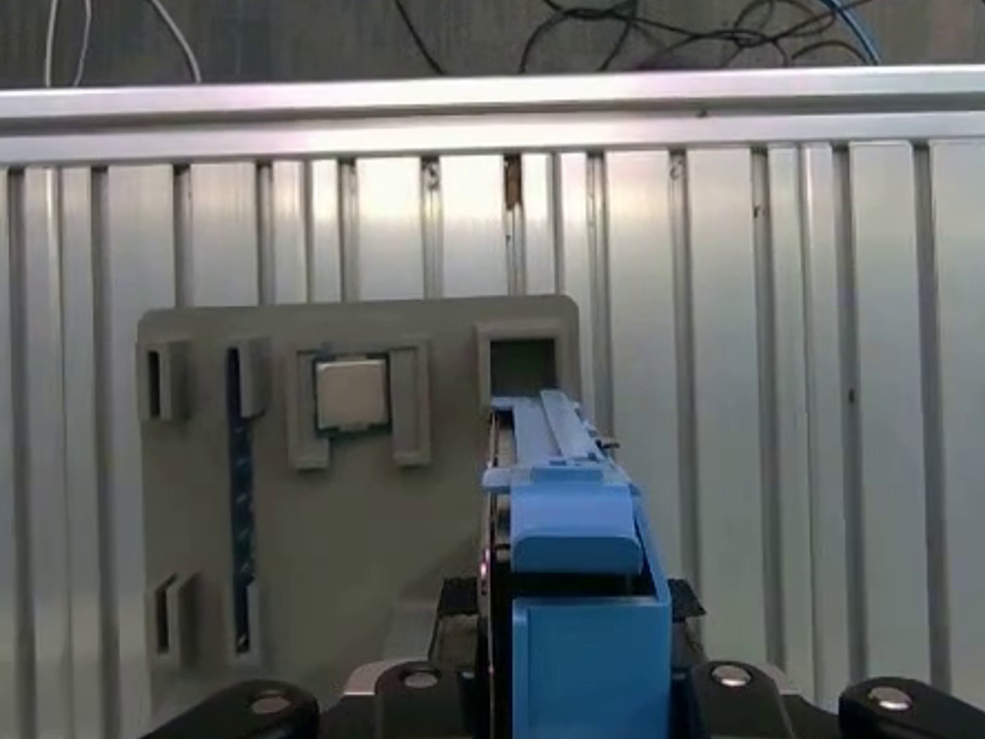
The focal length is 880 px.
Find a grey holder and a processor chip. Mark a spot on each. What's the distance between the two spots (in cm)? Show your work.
Grey holder: at (376, 540), depth ≈ 41.2 cm
Processor chip: at (351, 393), depth ≈ 40.5 cm
Difference across the image ≈ 7.0 cm
Depth difference = 41.2 − 40.5 = 0.7 cm
Distance = √(difference across the image² + depth difference²) = √(7.0² + 0.7²) = 7.0 cm
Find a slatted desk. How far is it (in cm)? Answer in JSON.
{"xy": [908, 405], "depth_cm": 42.6}
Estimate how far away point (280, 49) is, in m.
1.272
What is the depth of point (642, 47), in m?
1.278
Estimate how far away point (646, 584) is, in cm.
12.7
